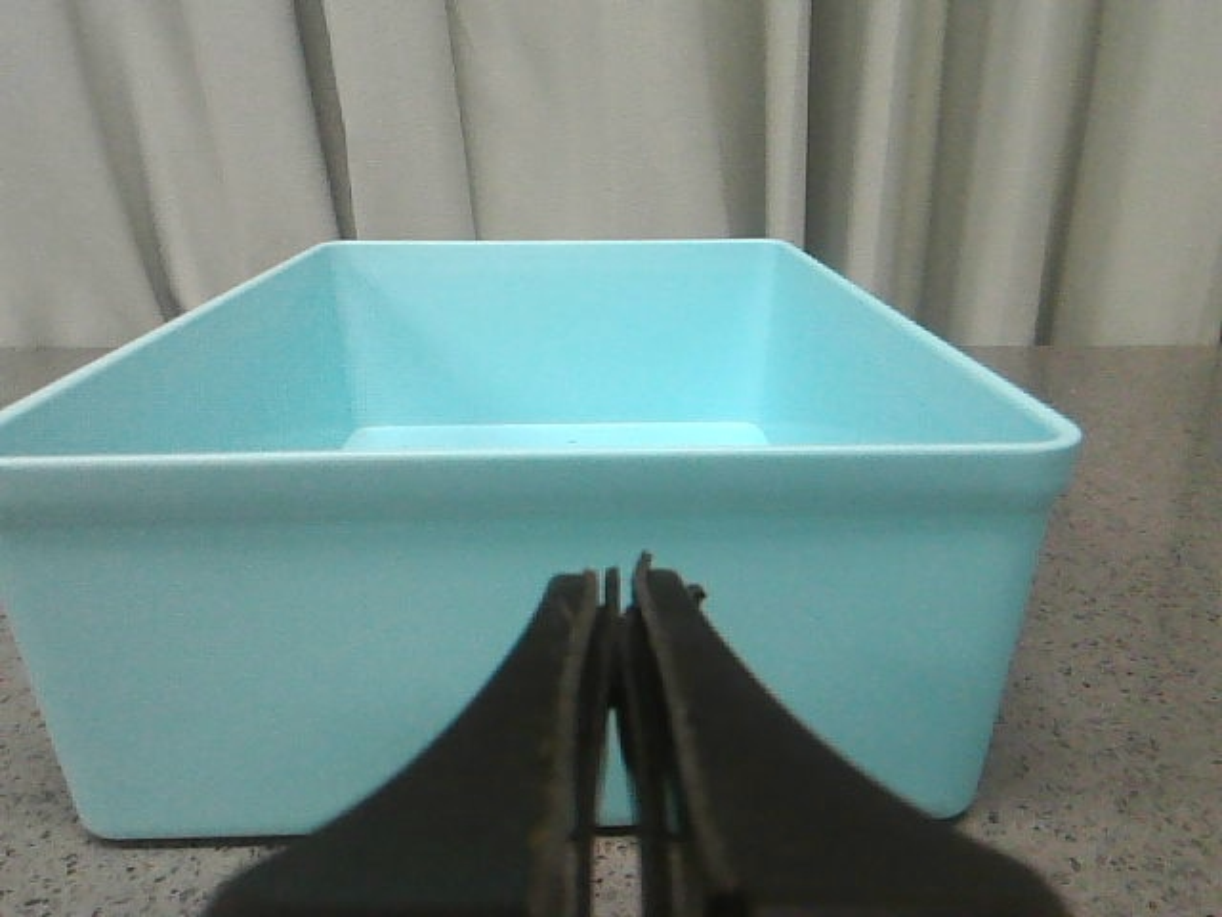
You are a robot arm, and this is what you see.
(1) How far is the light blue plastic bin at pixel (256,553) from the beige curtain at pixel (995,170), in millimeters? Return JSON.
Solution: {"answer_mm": 615}
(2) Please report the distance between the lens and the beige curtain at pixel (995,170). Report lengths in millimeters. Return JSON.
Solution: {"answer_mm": 664}
